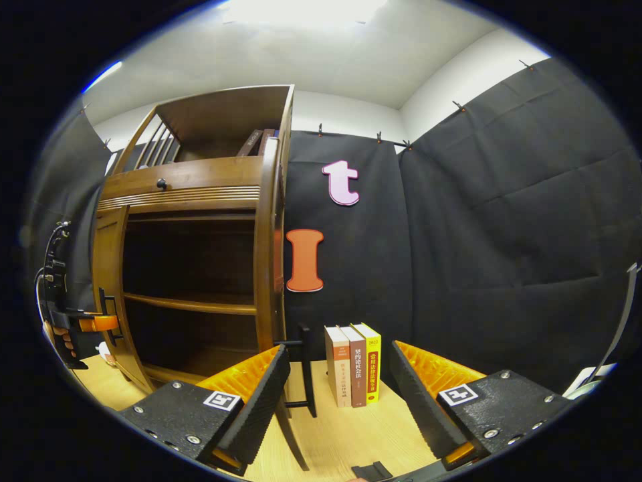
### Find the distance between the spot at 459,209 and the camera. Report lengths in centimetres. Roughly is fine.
79cm.

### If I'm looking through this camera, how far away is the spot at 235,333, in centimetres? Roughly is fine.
The camera is 76cm from the spot at 235,333.

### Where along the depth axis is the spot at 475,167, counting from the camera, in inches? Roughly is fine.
It's about 27in away.

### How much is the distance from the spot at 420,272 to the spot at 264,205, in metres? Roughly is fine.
approx 1.01m

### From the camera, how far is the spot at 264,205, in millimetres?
The camera is 160mm from the spot at 264,205.

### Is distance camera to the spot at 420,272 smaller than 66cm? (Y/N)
N

